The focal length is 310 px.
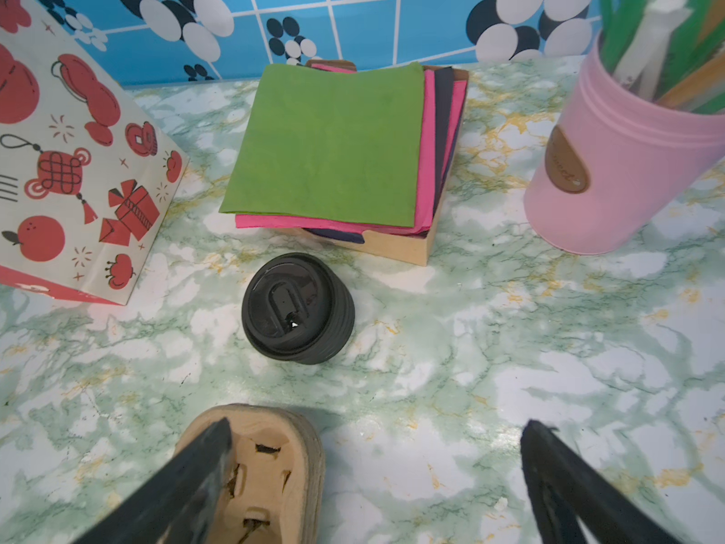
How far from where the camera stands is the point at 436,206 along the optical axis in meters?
0.284

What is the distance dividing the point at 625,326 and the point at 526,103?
267mm

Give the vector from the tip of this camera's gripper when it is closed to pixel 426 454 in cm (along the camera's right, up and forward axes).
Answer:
(5.2, -9.5, 16.0)

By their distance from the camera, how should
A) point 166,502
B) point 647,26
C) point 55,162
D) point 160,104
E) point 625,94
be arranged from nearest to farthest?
1. point 166,502
2. point 647,26
3. point 625,94
4. point 55,162
5. point 160,104

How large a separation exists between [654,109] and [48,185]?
1.512 ft

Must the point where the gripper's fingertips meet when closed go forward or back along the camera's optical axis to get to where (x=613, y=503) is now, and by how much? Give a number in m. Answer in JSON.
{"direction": "back", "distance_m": 0.033}

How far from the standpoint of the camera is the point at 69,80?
293mm

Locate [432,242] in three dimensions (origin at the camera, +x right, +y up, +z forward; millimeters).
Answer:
(74, 29, 313)

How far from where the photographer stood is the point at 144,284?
0.379 m

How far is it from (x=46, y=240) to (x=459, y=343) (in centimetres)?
39.0

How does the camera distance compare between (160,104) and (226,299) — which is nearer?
(226,299)

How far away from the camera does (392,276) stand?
12.53 inches

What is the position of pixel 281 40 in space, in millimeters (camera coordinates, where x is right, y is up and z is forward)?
(-123, 333, 461)

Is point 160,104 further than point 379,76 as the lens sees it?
Yes

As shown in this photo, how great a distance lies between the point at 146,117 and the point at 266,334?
318 millimetres

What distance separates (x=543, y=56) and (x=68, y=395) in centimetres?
71.0

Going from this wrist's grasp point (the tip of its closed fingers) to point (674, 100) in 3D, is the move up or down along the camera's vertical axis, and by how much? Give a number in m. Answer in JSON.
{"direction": "up", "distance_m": 0.134}

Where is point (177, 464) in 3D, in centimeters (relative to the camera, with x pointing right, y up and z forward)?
(-4.2, -4.2, 7.3)

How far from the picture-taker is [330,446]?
0.273m

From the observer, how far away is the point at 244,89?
18.94 inches

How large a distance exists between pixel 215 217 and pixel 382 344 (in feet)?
0.874

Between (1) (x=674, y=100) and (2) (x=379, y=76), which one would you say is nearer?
(1) (x=674, y=100)

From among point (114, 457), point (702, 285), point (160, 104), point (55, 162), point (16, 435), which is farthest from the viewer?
point (160, 104)

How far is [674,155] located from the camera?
0.173 metres

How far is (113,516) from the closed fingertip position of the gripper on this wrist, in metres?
0.061

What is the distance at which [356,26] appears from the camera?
0.426 meters

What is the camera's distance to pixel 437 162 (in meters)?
0.308
